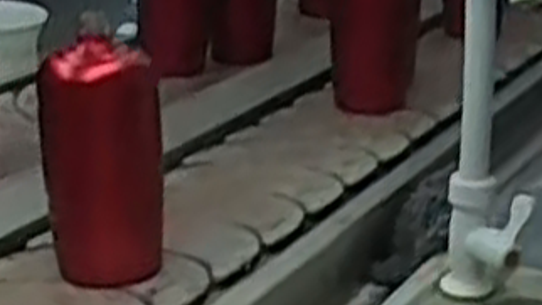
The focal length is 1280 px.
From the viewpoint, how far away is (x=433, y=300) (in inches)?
37.47

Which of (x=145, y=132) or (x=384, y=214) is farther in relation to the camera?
(x=384, y=214)

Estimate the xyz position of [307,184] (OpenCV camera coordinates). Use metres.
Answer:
(0.032, 0.028, 1.125)

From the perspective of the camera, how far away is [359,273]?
102.6 cm

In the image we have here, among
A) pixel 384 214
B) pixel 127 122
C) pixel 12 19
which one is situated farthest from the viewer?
pixel 12 19

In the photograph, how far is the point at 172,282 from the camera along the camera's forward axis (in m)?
0.93

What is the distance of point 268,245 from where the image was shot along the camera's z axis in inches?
39.46

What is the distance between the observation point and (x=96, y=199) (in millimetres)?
927

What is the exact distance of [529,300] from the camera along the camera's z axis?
0.95 m

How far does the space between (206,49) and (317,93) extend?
257 mm

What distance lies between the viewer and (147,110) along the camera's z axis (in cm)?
92.8

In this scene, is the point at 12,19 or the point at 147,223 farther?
the point at 12,19

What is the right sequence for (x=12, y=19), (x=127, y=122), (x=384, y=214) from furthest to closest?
(x=12, y=19) > (x=384, y=214) > (x=127, y=122)

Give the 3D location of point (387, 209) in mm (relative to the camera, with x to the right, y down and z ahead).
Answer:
(97, 47, 1053)

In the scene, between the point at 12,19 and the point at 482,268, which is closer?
the point at 482,268

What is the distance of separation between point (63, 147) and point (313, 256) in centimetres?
20.2

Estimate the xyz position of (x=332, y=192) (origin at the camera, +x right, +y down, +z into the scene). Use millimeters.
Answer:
(53, 35, 1106)

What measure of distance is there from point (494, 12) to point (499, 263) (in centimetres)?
21.5

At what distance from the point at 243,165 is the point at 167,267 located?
0.761ft

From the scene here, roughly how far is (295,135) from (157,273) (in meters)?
0.36

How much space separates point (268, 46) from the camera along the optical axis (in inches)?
63.99

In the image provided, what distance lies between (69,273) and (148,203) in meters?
0.08

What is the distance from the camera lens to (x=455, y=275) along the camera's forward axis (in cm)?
95.3
